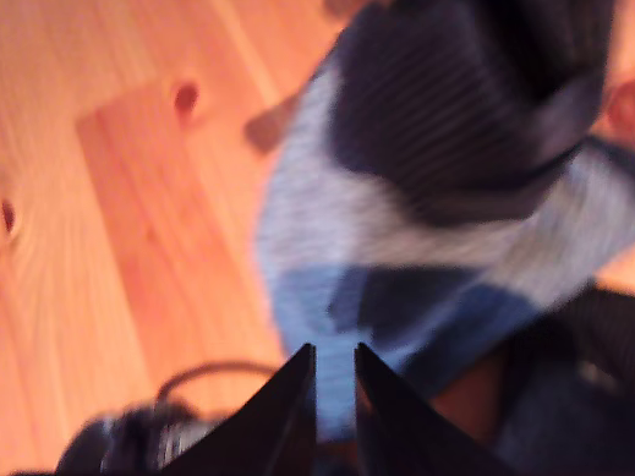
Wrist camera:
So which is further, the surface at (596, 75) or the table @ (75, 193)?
The table @ (75, 193) is more distant.
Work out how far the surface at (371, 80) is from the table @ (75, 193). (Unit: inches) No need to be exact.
About 8 in apart.
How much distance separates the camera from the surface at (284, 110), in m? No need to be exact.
0.25 m.
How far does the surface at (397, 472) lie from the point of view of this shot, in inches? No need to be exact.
That's 3 in.
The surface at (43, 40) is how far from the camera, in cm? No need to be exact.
Looks like 30 cm.
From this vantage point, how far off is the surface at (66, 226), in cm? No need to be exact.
It's about 25 cm away.
